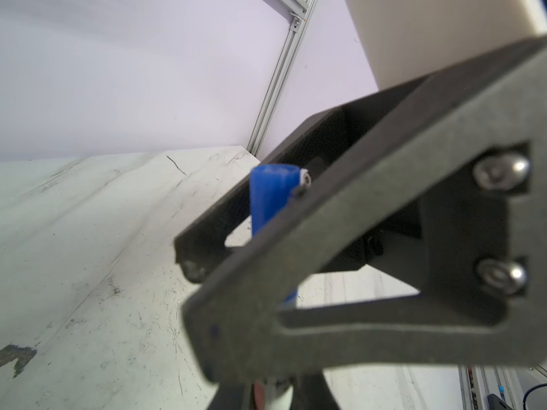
camera range to the spot at 102,51:
35.1 cm
camera range to the spot at 167,190:
43.8 cm
camera range to the spot at 121,195:
38.2 cm
camera range to the spot at 305,64:
64.2 cm
camera range to the spot at 142,131:
47.2 cm
